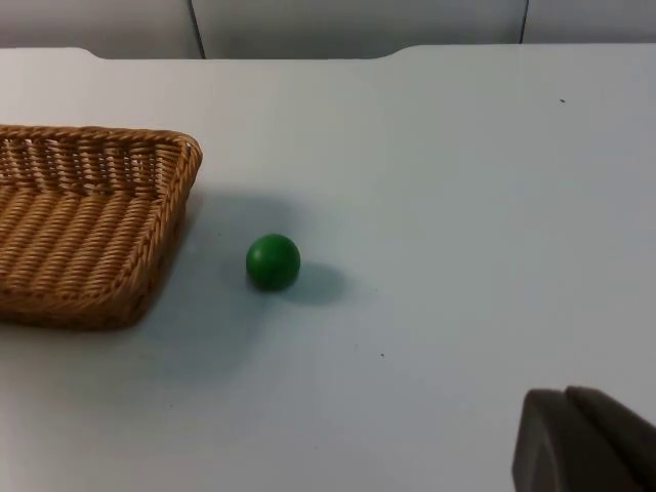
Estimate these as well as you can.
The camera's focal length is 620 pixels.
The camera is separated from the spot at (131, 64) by 76.3cm.
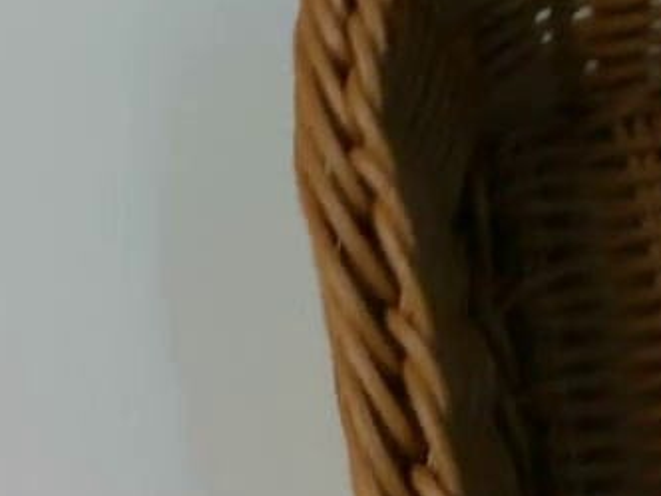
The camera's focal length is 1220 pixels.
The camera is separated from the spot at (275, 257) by 25.5cm.
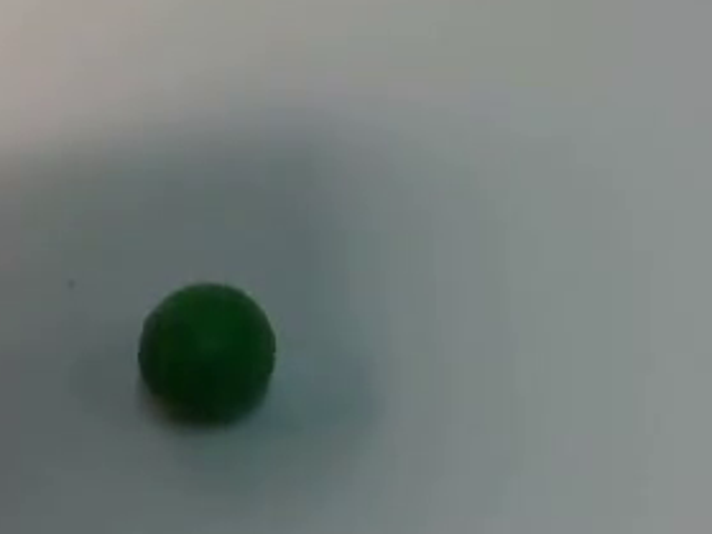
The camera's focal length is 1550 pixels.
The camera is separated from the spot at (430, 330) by 53.3cm.
